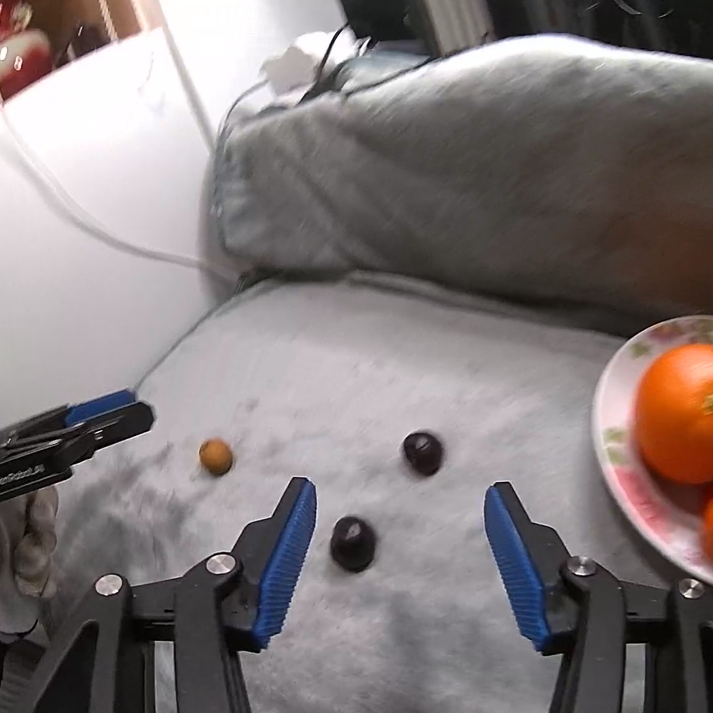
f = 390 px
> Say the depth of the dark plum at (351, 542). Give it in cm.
18 cm
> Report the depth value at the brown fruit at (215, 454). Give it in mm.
256 mm
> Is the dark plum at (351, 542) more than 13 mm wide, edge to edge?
yes
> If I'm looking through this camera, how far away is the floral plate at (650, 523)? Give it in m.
0.13 m
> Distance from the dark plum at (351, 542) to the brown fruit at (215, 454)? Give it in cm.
13 cm
